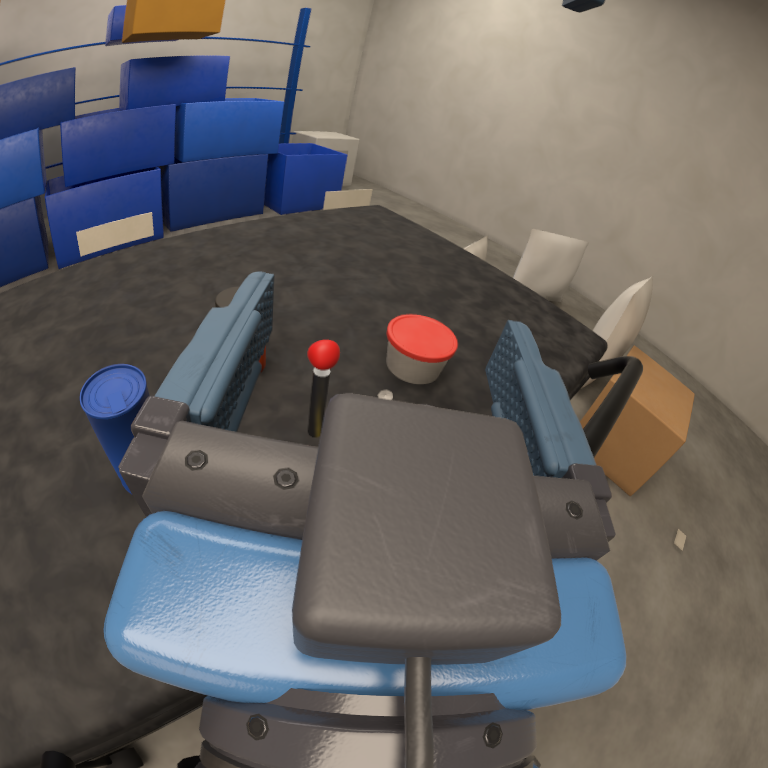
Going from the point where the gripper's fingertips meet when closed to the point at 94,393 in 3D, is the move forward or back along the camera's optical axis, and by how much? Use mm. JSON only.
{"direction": "forward", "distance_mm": 117}

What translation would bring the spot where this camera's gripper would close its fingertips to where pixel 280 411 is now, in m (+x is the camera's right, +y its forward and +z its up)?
(-0.131, 0.315, -0.059)

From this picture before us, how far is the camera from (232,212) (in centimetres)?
257.3

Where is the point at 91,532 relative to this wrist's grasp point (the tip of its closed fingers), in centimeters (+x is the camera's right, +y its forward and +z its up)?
(-30.0, 13.8, -17.7)

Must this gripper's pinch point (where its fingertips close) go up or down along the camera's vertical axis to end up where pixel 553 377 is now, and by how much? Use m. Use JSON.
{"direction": "down", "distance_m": 0.023}

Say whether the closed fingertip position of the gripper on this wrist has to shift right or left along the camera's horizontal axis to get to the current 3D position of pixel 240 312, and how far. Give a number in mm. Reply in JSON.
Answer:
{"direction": "left", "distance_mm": 48}

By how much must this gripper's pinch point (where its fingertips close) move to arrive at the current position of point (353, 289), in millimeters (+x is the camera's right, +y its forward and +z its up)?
(-60, 570, 157)

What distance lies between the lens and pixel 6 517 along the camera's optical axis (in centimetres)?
26.2

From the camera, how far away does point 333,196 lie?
251.0 centimetres

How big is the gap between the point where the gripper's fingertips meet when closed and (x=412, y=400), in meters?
0.383

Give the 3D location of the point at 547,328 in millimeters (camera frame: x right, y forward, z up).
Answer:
(356, 784, 121)

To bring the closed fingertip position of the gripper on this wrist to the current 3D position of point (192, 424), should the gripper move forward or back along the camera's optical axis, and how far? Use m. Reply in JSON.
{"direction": "back", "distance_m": 0.084}

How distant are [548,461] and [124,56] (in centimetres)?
402.3

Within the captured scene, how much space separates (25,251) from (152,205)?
921mm

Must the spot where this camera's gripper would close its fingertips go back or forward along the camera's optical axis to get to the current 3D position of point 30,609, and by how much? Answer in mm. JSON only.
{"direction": "forward", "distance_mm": 56}

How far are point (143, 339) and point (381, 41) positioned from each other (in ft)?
15.079

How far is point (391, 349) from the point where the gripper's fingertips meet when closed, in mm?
389

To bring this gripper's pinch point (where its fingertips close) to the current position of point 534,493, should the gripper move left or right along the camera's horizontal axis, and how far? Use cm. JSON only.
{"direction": "right", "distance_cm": 1.9}

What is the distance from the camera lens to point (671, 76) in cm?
158.0

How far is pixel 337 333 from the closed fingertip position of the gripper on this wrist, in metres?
0.466
